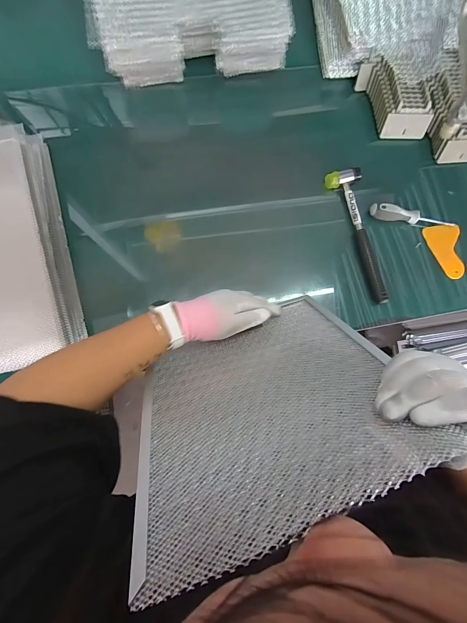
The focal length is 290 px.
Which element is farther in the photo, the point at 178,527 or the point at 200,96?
the point at 200,96

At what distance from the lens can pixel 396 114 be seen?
0.528 meters

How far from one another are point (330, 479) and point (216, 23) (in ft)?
2.026

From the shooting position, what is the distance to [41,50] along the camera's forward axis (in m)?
0.612

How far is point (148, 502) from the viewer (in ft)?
0.798

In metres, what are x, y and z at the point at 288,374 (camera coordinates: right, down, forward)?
(0.065, 0.078, 0.339)

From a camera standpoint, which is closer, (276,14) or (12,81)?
(276,14)

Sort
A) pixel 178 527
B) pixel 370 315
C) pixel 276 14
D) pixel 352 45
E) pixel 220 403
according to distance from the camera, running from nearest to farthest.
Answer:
pixel 178 527
pixel 220 403
pixel 276 14
pixel 352 45
pixel 370 315

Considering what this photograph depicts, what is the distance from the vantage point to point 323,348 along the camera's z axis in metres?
0.361

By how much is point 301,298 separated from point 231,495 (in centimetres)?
33.9

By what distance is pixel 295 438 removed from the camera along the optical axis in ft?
0.865

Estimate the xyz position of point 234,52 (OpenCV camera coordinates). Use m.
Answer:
(0.004, -0.399, 0.494)

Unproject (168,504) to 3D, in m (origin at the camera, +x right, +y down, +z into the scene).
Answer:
(-0.054, 0.164, 0.238)

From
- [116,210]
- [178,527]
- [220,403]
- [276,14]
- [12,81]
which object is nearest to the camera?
[178,527]

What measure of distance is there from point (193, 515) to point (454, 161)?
2.338 feet

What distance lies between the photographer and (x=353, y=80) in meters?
0.569

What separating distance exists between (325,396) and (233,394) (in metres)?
0.103

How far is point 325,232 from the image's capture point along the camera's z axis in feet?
3.817

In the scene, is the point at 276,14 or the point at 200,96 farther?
the point at 200,96

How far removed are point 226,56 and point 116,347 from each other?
489 millimetres

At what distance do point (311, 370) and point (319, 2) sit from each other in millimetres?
672

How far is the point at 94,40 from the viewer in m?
0.460

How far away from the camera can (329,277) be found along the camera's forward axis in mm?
1215
